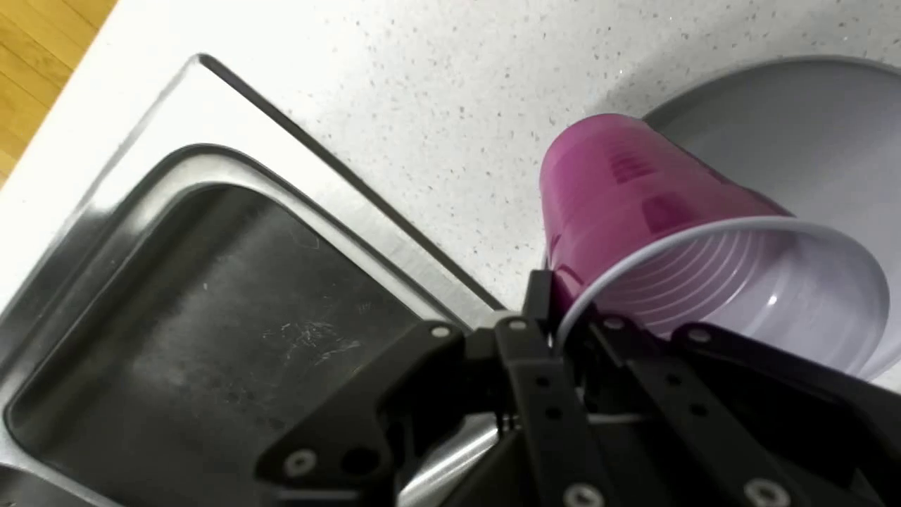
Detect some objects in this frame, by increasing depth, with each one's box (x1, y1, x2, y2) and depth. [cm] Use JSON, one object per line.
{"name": "gray plate", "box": [645, 57, 901, 379], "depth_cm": 29.4}
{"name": "stainless steel sink", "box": [0, 57, 499, 507], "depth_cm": 49.8}

